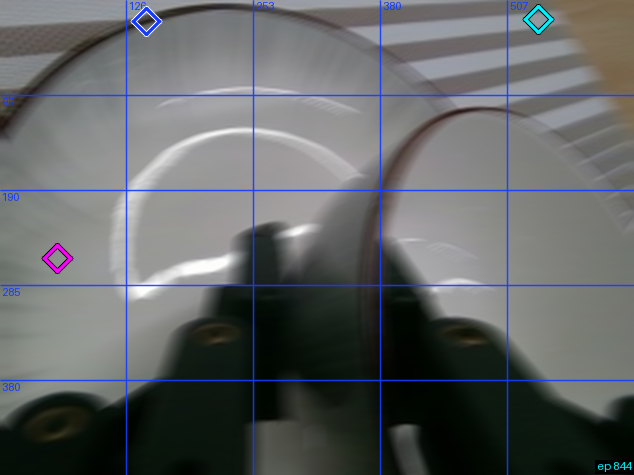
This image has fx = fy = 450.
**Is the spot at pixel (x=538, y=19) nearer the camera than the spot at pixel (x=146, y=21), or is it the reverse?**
spot at pixel (x=146, y=21)

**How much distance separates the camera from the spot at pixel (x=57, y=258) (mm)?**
110

